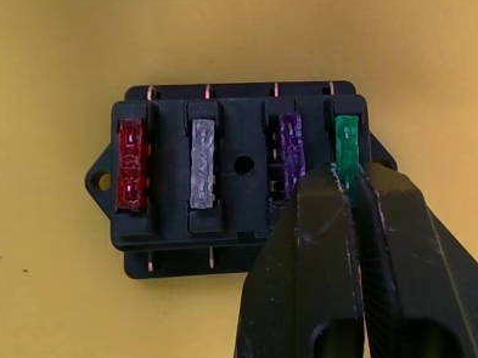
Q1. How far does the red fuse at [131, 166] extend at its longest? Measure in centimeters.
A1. 2.2 centimeters

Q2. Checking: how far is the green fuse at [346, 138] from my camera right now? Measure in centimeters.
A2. 11.1 centimeters

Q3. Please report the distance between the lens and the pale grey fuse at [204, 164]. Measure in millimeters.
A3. 113 millimeters

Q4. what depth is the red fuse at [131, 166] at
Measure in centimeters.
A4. 11.0 centimeters

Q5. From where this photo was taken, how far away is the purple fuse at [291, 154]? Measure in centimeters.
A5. 11.5 centimeters

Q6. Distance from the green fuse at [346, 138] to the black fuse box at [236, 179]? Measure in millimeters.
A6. 29 millimeters

